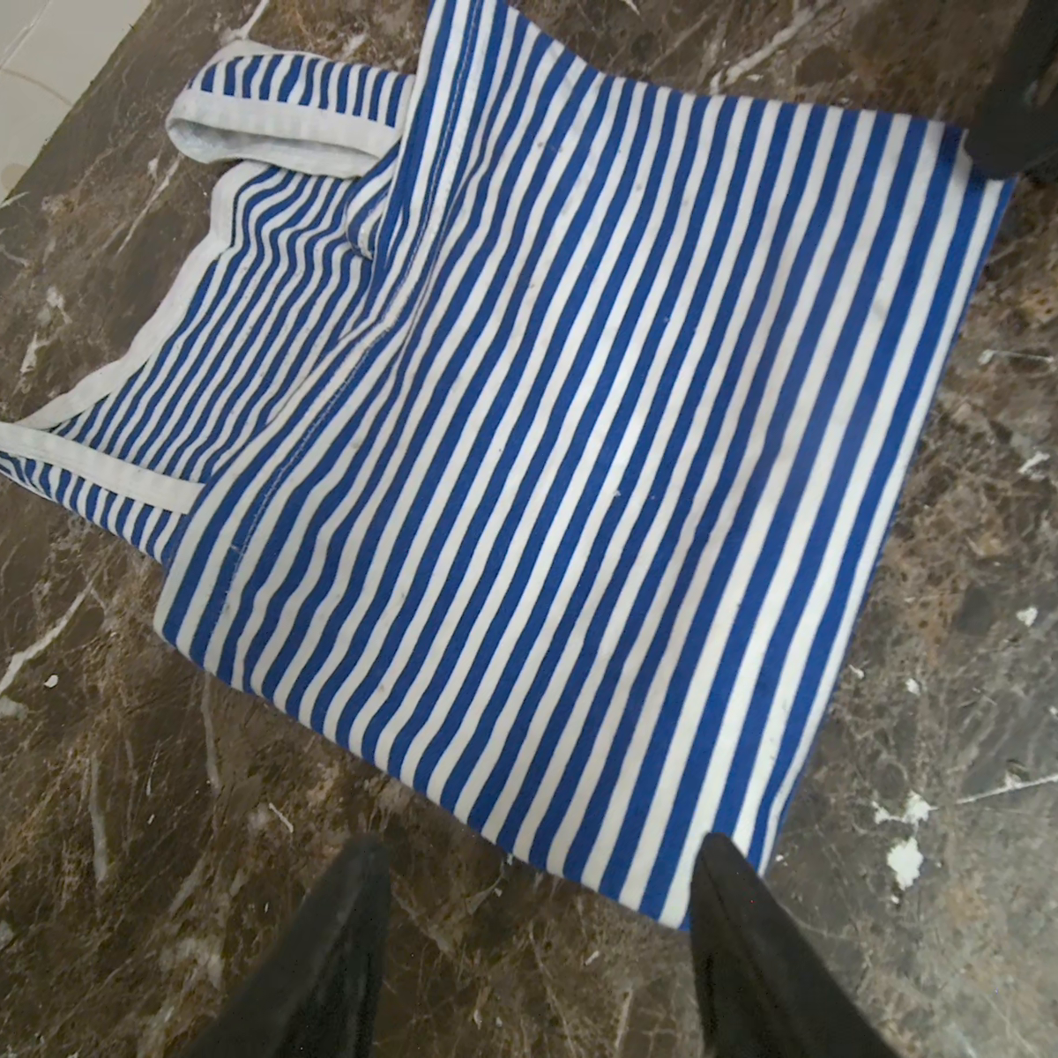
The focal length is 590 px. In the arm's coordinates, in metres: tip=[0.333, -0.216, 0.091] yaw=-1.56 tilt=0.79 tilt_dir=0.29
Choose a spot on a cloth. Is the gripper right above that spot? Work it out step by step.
Cloth: pixel (495, 435)
Going straight down, the gripper lands at: (611, 799)
Offset right in the picture ≈ -0.034 m
Offset up in the picture ≈ 0.104 m
Picture right, in the arm's axes = (cos(yaw), sin(yaw)) = (cos(-1.56), sin(-1.56)) = (0.011, -1.000)
Picture up, in the arm's axes = (-sin(yaw), cos(yaw)) = (1.000, 0.011)
Move = offset right × picture right + offset up × picture up = -0.034 × (0.011, -1.000) + 0.104 × (1.000, 0.011) = (0.104, 0.035) m
Target = tip + move = (0.333, -0.216) + (0.104, 0.035) = (0.437, -0.181) m
Length of the move = √(0.104² + 0.035²) = 0.110 m
Lined up (within 0.02 m)? 0.110 ≥ 0.02, so no
